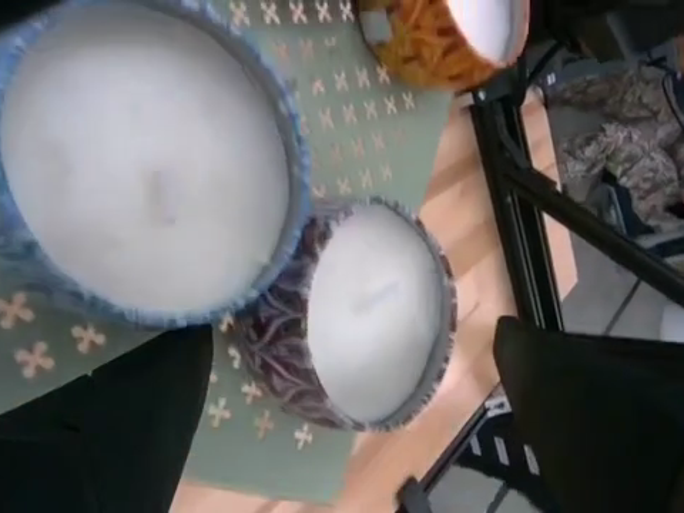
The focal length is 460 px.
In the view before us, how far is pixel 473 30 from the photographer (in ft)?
0.527

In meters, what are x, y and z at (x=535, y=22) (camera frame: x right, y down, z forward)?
(0.182, -0.223, 0.449)

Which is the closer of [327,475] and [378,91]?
[327,475]

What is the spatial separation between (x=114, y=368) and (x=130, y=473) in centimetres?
1.7

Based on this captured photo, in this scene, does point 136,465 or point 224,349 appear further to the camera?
point 224,349

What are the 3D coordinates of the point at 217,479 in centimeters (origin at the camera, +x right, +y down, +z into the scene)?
(-3.6, 6.4, 12.8)

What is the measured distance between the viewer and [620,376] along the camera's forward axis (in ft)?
0.251

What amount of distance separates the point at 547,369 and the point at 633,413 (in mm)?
20

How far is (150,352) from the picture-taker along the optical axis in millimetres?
82

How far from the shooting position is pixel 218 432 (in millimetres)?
129

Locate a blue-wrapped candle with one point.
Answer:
(146, 154)

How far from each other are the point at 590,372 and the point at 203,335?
0.074 meters

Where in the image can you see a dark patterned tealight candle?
[375, 331]

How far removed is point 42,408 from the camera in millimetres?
61

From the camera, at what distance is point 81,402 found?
6.3cm

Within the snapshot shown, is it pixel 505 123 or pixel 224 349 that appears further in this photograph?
pixel 505 123

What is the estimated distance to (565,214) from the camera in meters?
0.526

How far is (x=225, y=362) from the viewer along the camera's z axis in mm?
133
